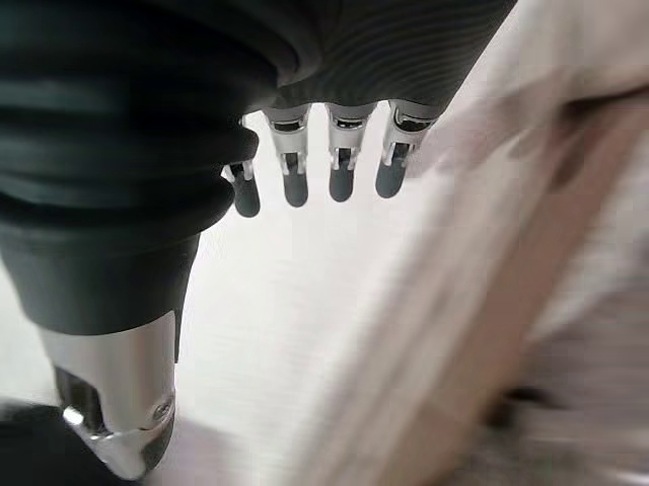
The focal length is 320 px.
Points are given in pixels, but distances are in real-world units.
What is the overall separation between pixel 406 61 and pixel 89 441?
119mm

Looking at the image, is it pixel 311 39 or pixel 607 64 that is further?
pixel 607 64

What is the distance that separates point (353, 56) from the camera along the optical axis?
0.076 meters

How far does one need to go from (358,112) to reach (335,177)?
0.051 meters

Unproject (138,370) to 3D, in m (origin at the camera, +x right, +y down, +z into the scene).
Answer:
(-0.036, 0.024, 0.068)

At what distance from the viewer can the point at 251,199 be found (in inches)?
6.85

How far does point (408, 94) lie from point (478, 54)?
19mm

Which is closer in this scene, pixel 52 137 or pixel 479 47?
pixel 52 137

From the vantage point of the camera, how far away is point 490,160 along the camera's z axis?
0.242 m

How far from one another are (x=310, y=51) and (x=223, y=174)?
10.5 cm

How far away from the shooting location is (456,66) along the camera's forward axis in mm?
85

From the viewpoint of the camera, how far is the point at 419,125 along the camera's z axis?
122 millimetres

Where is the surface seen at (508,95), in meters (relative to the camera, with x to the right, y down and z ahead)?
(0.144, -0.117, 0.231)

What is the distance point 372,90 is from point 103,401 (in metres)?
0.102

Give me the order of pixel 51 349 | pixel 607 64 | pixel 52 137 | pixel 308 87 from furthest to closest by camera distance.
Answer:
pixel 607 64 → pixel 308 87 → pixel 51 349 → pixel 52 137

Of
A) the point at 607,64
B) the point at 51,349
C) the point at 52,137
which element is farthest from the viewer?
the point at 607,64

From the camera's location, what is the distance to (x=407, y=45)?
0.242 feet

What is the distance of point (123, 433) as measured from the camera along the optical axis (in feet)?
0.247

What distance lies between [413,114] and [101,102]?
9.7 centimetres

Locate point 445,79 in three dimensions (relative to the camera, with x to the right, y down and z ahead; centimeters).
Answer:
(3.8, -5.0, 9.0)

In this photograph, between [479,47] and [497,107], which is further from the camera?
[497,107]

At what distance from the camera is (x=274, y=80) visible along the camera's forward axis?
0.061m

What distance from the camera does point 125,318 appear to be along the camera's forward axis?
6.0 centimetres
